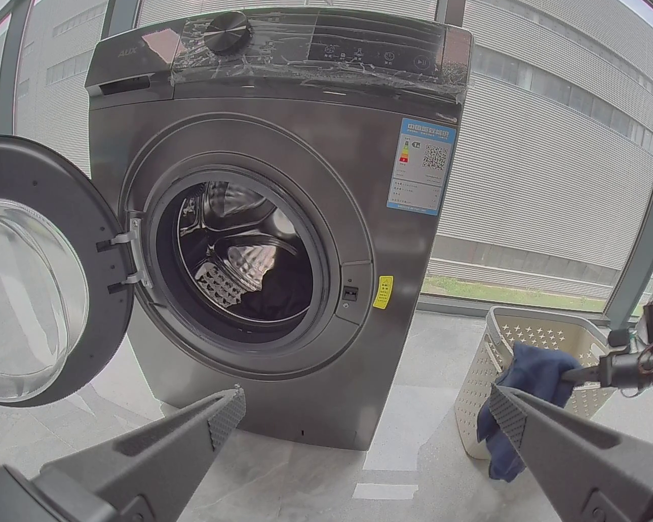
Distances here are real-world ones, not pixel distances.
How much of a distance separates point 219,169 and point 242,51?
155mm

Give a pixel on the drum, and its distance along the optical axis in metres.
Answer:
(239, 260), 0.708 metres

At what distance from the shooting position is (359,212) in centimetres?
32.9

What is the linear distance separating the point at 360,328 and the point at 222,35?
17.58 inches

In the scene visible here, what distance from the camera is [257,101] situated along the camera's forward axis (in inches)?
11.45

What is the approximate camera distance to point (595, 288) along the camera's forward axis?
1073mm

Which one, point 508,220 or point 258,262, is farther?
point 508,220

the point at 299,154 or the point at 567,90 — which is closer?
the point at 299,154

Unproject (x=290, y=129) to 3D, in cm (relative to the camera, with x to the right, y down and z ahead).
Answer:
(-4.7, -15.8, 30.1)

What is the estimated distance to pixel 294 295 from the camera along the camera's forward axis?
55.5 centimetres

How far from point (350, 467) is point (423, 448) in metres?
0.201

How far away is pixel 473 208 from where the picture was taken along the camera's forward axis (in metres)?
1.026

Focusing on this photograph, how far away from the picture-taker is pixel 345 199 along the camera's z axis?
327 millimetres

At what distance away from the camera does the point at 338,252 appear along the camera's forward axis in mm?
364

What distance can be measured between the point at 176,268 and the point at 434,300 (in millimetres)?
1070

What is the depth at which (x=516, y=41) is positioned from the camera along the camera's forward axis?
27.38 inches

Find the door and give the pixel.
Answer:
(7, 272)

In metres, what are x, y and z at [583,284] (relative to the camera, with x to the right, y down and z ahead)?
(1.459, 0.141, 1.077)

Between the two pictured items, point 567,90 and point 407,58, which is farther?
point 567,90
